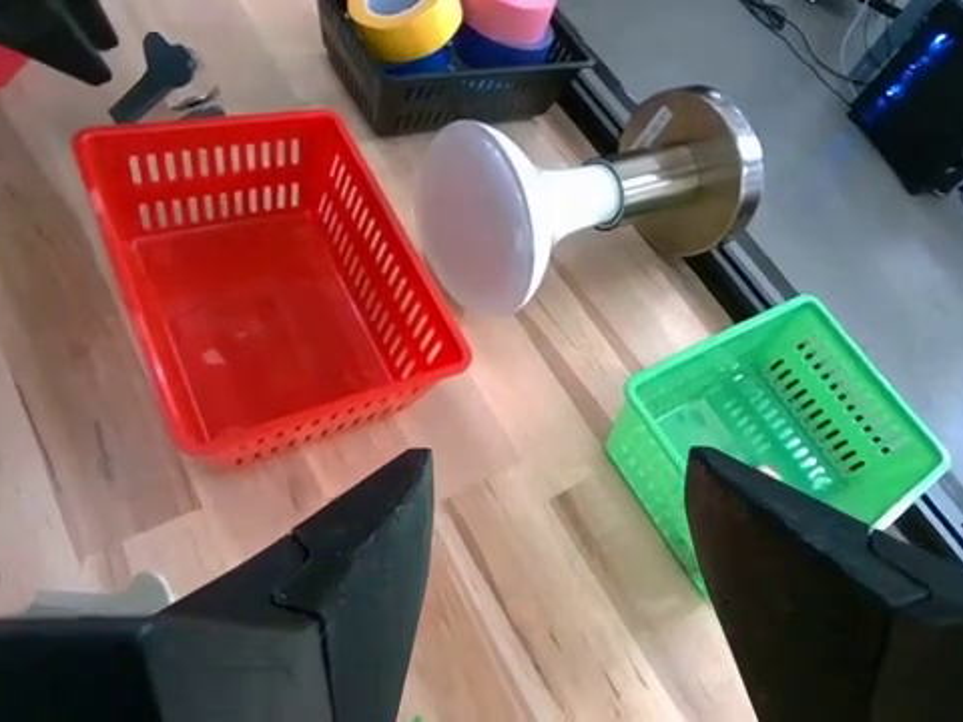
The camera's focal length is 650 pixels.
- Which border of the frame, right or left, lies nearest the green basket at [777, 434]?
- right
- If the image were rotated 180 degrees, which side would the green basket at [777, 434] be on, left or right?
- left
